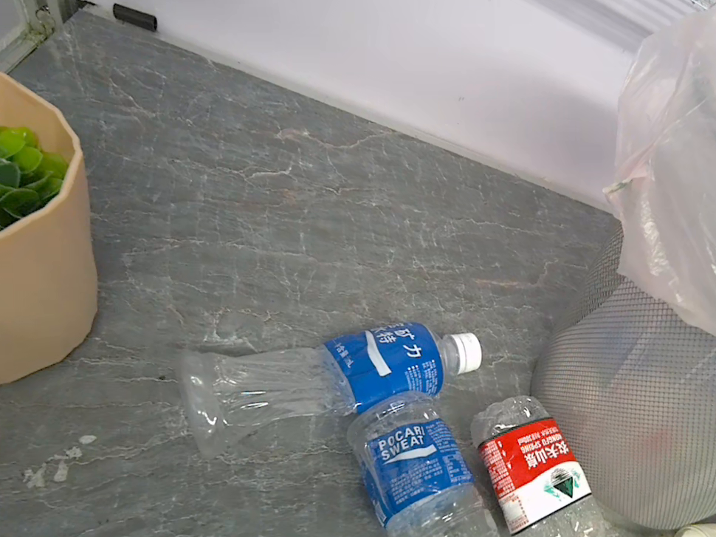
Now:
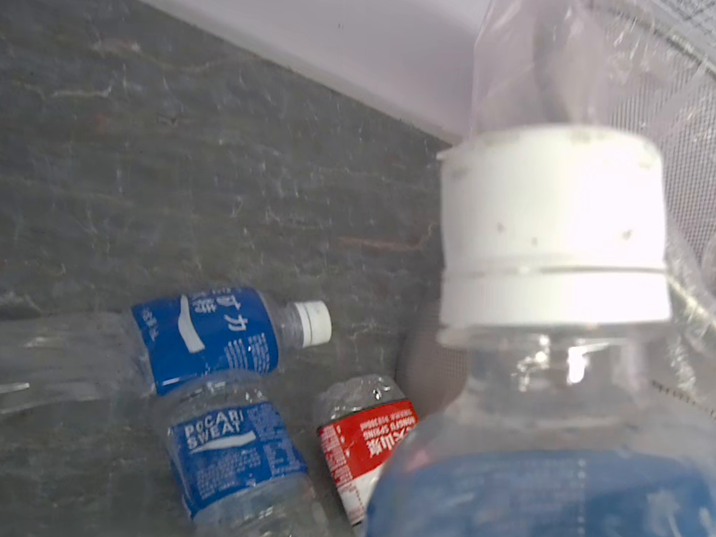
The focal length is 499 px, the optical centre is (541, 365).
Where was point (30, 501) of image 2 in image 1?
[258, 507]
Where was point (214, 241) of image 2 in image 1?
[375, 287]
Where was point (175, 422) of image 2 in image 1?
[370, 438]
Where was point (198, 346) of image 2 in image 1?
[386, 371]
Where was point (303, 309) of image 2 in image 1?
[458, 339]
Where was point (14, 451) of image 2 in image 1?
[244, 465]
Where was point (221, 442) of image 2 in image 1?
[410, 453]
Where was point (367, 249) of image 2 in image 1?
[495, 288]
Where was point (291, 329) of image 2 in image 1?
[449, 357]
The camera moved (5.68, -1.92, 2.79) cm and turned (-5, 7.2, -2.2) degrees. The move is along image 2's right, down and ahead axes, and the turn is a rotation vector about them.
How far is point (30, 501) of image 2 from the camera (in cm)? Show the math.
Same point in image 1: (258, 507)
Lens distortion: small, but non-square pixels can throw off triangulation
Depth ≈ 27.4 cm
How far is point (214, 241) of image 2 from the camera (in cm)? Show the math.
Same point in image 1: (375, 287)
Lens distortion: small, but non-square pixels can throw off triangulation
Depth ≈ 39.6 cm
